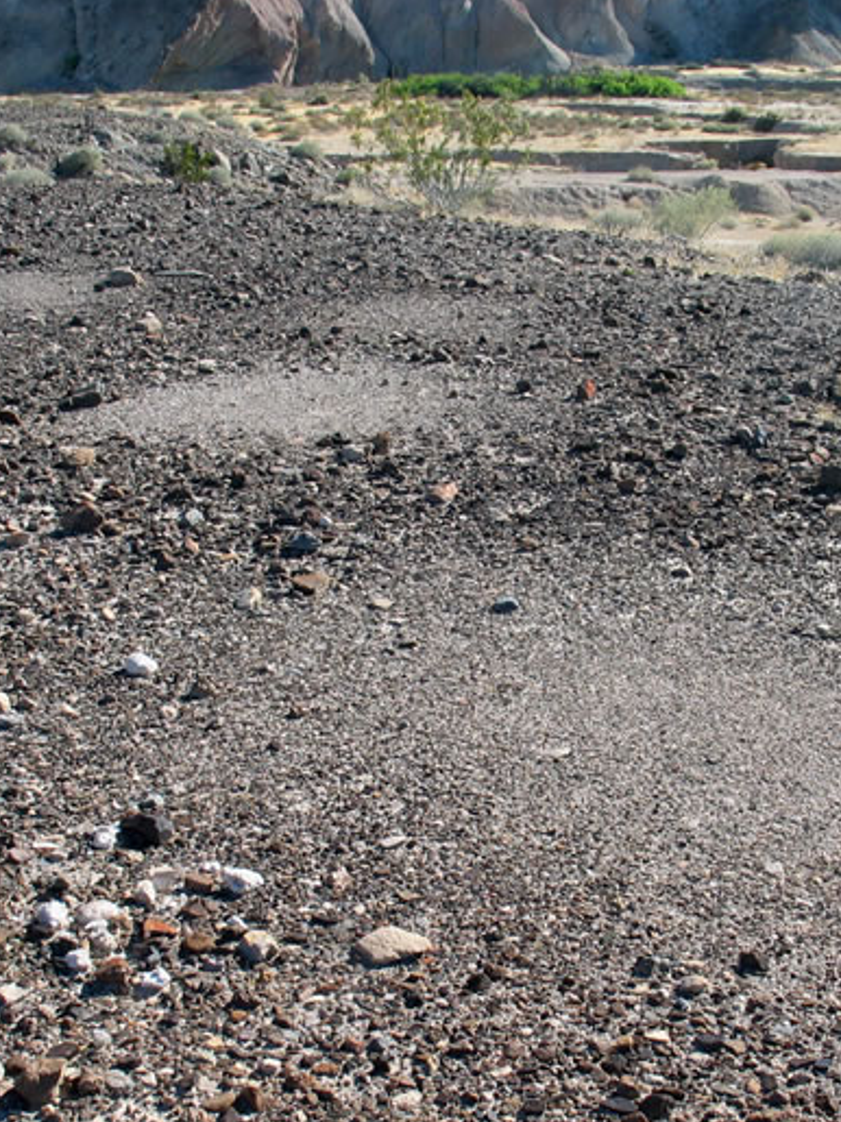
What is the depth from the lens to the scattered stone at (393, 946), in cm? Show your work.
Edges: (353, 954), (430, 941)
Actual span parallel to the image plane ≈ 20.8 cm
Apparent span = √((430 − 353)² + (954 − 941)²) = 78 px
Focal length ≈ 1480 px
Distance = focal length × actual span ÷ apparent span = 1480 × 20.8 ÷ 78 = 394.7 cm
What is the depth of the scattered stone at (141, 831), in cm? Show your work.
Edges: (117, 831), (172, 831)
Actual span parallel to the image plane ≈ 16.1 cm
Apparent span = 172 − 117 = 55 px
Distance = focal length × actual span ÷ apparent span = 1480 × 16.1 ÷ 55 = 433.2 cm
